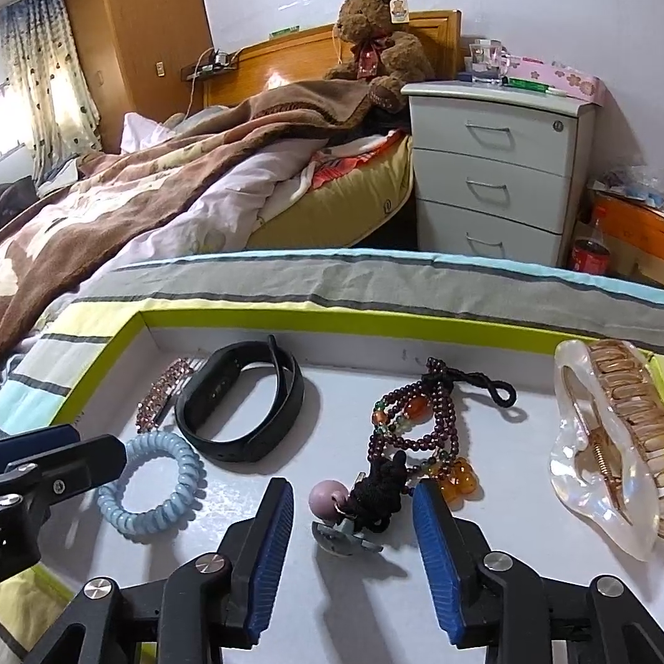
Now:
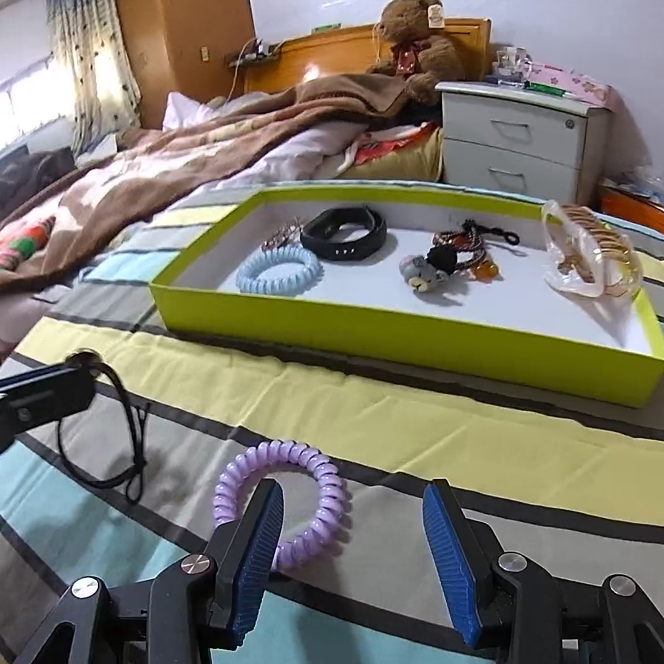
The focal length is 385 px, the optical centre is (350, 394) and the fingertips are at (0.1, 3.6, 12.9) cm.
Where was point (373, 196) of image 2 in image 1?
[286, 317]
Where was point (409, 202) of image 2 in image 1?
[341, 327]
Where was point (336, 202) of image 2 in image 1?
[234, 332]
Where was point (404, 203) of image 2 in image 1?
[335, 327]
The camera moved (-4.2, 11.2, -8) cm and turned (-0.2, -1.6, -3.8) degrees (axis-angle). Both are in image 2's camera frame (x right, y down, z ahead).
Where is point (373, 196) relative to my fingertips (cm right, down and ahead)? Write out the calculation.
Same point in image 1: (286, 317)
Lens distortion: too large to triangulate
Depth by eye ~ 26.4 cm
Right of the camera ~ 1.7 cm
Down from the camera ~ -15.0 cm
Offset = (right, down, depth) - fingertips = (1.7, -15.0, 26.4) - (0.1, 3.6, 12.9) = (1.6, -18.6, 13.5) cm
Would closing now pinch that exact spot? no
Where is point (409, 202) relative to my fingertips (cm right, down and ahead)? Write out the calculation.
Same point in image 1: (341, 327)
Lens distortion: too large to triangulate
Depth by eye ~ 25.9 cm
Right of the camera ~ 4.4 cm
Down from the camera ~ -14.3 cm
Offset = (right, down, depth) - fingertips = (4.4, -14.3, 25.9) - (0.1, 3.6, 12.9) = (4.3, -17.9, 13.0) cm
Would closing now pinch that exact spot? no
